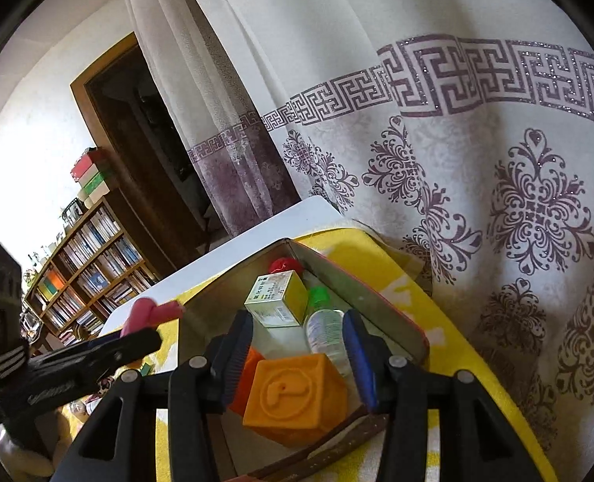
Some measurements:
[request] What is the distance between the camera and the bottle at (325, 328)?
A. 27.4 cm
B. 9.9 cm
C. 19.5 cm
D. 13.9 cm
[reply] C. 19.5 cm
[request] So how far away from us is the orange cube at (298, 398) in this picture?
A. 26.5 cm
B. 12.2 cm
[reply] B. 12.2 cm
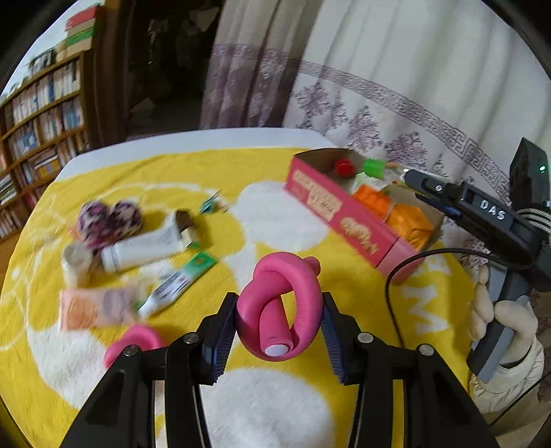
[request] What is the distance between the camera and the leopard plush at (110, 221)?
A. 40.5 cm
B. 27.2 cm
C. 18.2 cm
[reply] C. 18.2 cm
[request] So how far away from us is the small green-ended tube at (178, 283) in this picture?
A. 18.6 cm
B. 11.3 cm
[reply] A. 18.6 cm
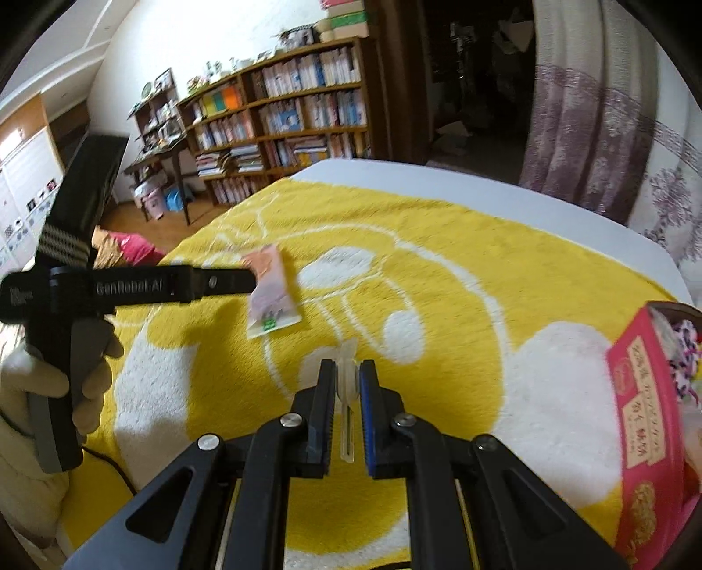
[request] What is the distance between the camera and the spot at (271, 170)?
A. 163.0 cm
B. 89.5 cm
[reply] A. 163.0 cm
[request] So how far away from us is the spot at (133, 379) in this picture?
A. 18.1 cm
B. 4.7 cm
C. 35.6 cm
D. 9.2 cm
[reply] A. 18.1 cm
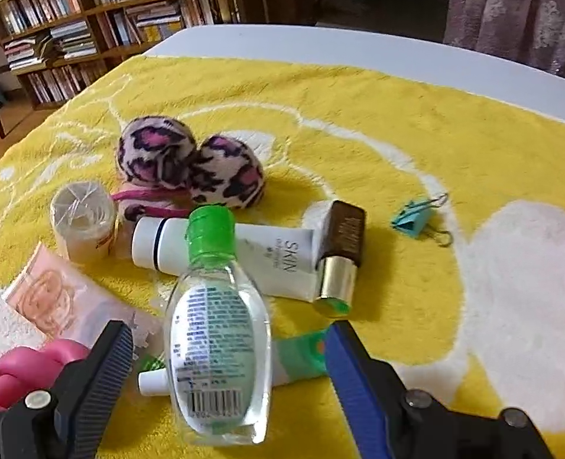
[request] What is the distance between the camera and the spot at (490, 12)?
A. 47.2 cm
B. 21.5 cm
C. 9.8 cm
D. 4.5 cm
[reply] A. 47.2 cm
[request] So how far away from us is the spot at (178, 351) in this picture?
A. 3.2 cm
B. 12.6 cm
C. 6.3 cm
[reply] B. 12.6 cm
